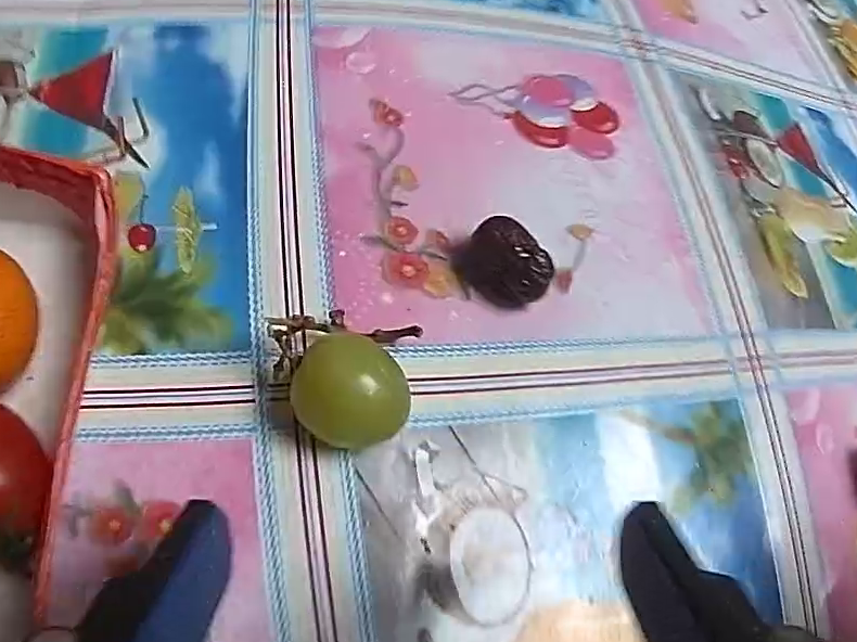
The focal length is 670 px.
Splitting the image with a vertical line between the dark date-looking fruit located at (501,262) and the green grape located at (352,389), is the green grape located at (352,389) in the right or left part?
left
Which has less clearance from the photo's bottom edge, the green grape located at (352,389) or the dark date-looking fruit located at (501,262)?
the green grape
If the gripper drifted off the dark date-looking fruit located at (501,262) and ended up over the green grape located at (352,389), which way did it drift, left or right?
left
